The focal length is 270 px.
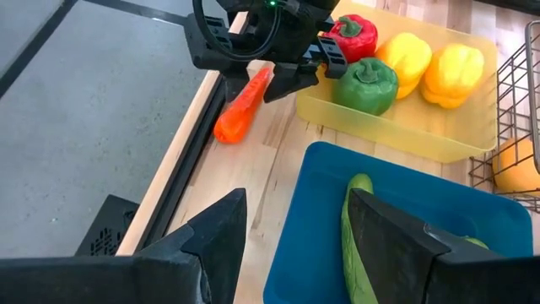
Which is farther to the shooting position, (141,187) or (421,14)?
(141,187)

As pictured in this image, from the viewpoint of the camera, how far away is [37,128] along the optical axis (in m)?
1.316

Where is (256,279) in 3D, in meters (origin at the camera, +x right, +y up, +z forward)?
(-0.019, -0.145, 0.319)

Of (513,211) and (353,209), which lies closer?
(353,209)

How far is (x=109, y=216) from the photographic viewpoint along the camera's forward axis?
59.7 centimetres

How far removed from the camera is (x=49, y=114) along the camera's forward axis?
135.0 cm

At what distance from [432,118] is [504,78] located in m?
0.170

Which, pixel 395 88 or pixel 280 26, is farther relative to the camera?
pixel 395 88

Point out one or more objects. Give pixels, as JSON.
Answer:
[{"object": "blue tray", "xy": [294, 220]}]

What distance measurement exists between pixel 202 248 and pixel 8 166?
167.4cm

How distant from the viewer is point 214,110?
385mm

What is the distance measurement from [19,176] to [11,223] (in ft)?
0.685

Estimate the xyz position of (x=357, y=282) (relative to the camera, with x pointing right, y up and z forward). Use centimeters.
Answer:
(9.1, -13.6, 29.0)

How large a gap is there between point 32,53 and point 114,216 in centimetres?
150.5

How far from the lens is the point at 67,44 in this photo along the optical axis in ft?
5.023

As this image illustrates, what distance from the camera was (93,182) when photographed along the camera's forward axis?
3.988 ft

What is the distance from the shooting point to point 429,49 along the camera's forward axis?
383mm

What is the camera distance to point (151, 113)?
136.3 cm
